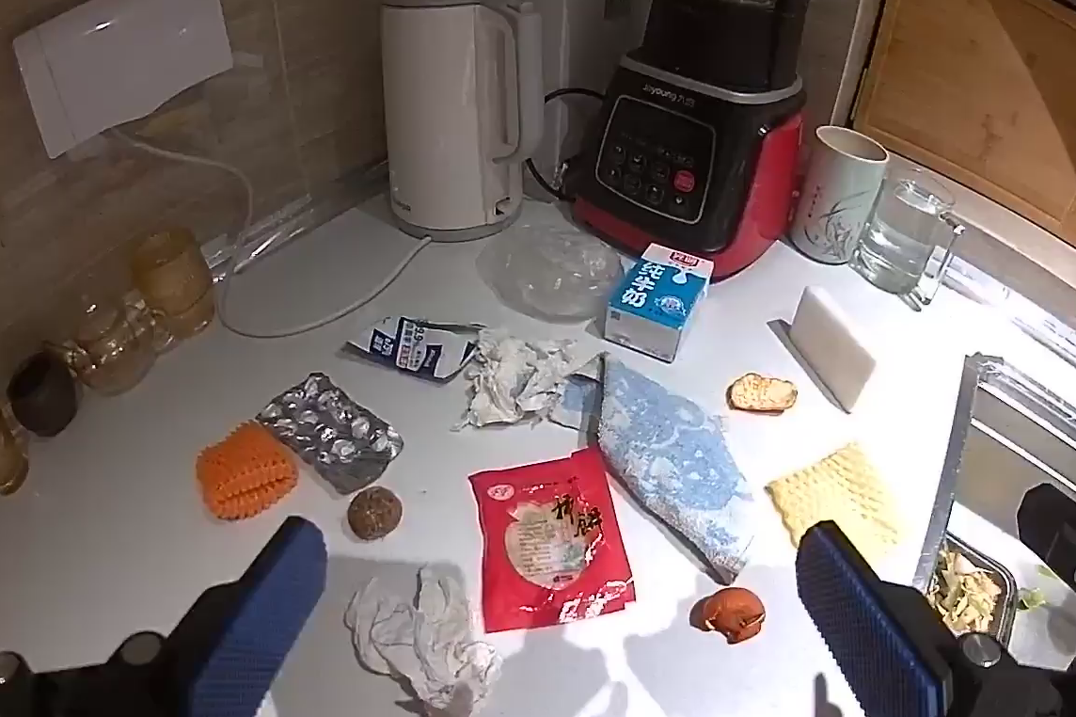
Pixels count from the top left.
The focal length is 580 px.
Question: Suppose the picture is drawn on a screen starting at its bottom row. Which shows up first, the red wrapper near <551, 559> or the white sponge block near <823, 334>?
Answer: the red wrapper

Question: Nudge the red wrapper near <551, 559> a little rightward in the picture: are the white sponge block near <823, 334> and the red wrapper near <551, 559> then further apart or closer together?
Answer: closer together

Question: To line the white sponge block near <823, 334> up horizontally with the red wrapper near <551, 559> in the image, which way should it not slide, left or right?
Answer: right

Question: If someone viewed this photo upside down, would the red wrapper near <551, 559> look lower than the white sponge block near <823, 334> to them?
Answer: no

